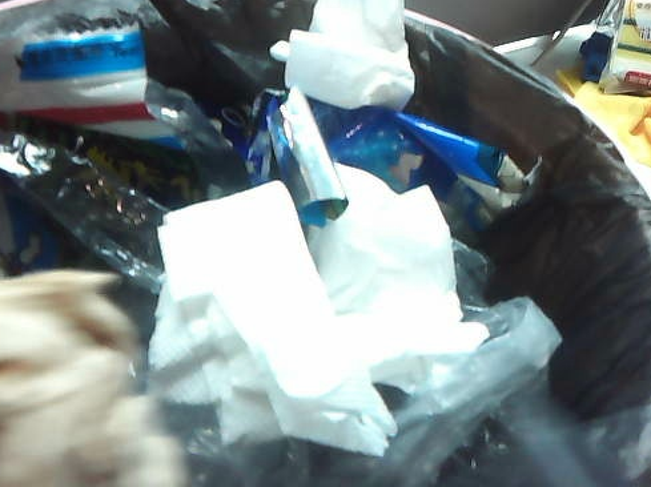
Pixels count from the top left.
Prompt: If a gripper meant to grasp the leftmost of the trash can at (583, 246) or the white tissue at (350, 61) in the image slipped onto the other one, which did it end up grasping?
Response: the trash can

Prompt: Taking x to grow rightward, would the offset dx = x_centre - x_object for the trash can at (583, 246) be positive or negative?
Response: negative

